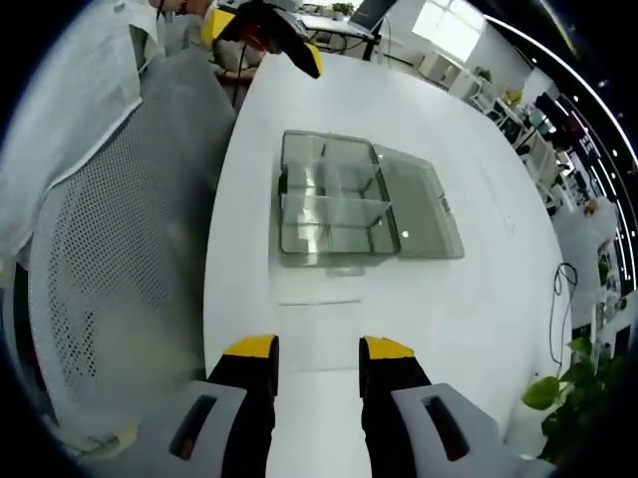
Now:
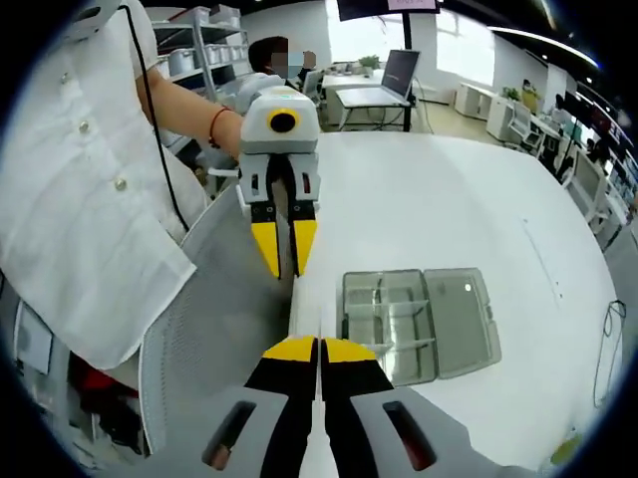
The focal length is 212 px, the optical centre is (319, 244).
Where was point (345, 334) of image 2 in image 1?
[282, 187]
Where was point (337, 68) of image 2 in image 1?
[306, 8]
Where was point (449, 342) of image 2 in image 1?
[405, 220]
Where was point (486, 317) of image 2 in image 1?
[443, 209]
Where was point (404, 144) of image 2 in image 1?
[360, 68]
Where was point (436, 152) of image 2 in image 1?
[391, 80]
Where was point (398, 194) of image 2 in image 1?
[347, 96]
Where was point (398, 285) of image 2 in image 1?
[343, 159]
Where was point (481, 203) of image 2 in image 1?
[433, 125]
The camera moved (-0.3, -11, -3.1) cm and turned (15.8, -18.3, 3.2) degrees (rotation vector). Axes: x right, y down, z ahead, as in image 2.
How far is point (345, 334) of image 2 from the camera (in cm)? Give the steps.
Same point in image 1: (282, 187)
Lens distortion: too large to triangulate
Depth ≈ 24.3 cm
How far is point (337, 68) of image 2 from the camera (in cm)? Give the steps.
Same point in image 1: (306, 8)
Lens distortion: too large to triangulate
Depth ≈ 239.0 cm
